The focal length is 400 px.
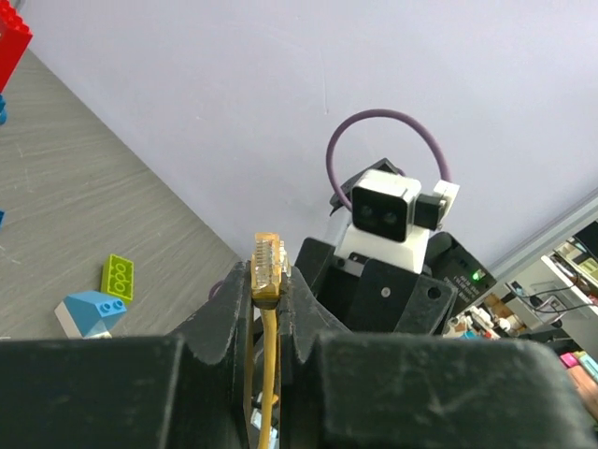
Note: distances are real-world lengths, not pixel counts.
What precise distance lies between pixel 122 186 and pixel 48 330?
0.322 metres

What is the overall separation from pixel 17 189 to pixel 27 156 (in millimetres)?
76

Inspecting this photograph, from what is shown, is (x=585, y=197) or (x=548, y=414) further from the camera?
(x=585, y=197)

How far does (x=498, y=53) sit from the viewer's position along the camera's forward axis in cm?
66.2

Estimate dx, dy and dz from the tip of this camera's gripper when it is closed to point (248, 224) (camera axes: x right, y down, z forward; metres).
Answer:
(-0.089, -0.018, 0.648)

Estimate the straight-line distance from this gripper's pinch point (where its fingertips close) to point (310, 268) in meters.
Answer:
0.129

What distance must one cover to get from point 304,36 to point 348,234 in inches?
20.16

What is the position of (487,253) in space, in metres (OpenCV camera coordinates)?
(0.336, 0.053, 0.746)

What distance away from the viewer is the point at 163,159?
0.783 meters

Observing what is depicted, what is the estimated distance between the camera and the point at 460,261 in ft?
1.079

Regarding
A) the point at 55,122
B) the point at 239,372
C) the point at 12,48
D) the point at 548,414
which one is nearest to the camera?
the point at 548,414

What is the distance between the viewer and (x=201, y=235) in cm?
73.9

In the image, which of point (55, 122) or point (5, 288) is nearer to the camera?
point (5, 288)

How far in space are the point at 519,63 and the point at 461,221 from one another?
269 mm

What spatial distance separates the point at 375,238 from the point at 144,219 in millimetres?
462

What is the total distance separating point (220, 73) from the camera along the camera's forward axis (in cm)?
72.5

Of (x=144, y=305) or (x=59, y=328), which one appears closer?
(x=59, y=328)

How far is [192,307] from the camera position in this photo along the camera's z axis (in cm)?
57.7

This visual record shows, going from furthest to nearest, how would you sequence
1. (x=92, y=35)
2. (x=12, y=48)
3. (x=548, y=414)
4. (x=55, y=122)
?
1. (x=92, y=35)
2. (x=55, y=122)
3. (x=12, y=48)
4. (x=548, y=414)

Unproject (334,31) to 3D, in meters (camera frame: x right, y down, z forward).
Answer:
(0.058, -0.324, 0.684)

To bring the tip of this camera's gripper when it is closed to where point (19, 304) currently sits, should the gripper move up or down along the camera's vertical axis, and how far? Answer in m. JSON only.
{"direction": "down", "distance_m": 0.061}

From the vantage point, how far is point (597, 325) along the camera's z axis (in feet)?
2.919

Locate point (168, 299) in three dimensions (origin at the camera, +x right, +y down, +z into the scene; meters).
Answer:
(-0.182, 0.105, 0.551)

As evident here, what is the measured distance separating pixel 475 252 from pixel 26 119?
77.9 centimetres

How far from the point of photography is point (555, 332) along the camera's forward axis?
0.983 metres

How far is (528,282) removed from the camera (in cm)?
92.6

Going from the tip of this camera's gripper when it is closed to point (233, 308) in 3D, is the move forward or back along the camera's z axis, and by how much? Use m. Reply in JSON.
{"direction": "back", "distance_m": 0.050}
